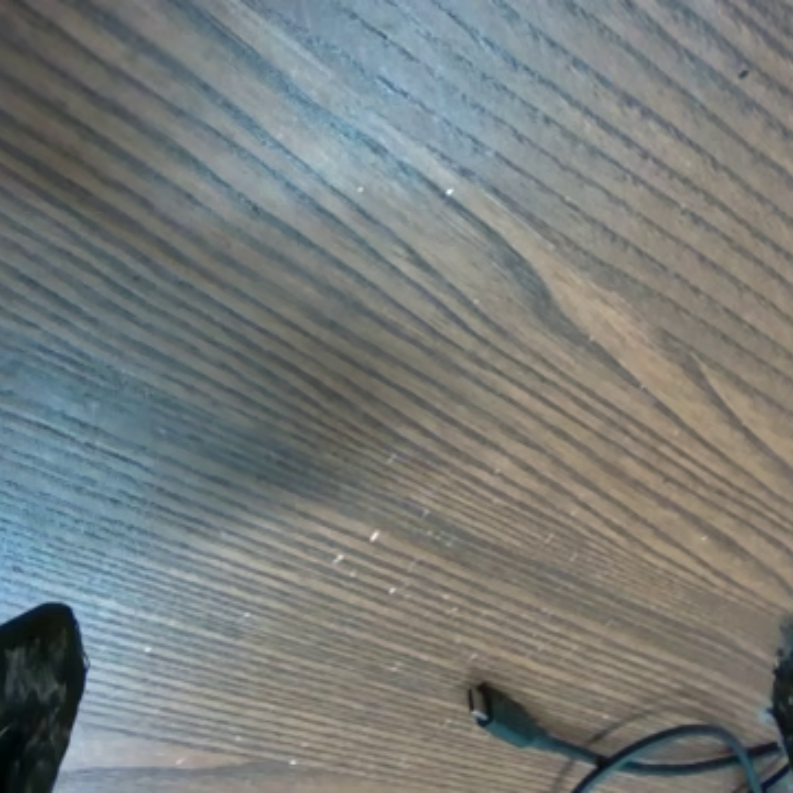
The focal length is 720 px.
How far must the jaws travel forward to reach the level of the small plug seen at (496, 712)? 0.091 m
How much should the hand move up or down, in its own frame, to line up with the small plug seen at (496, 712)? 0.120 m down
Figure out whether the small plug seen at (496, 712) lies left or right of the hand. Right
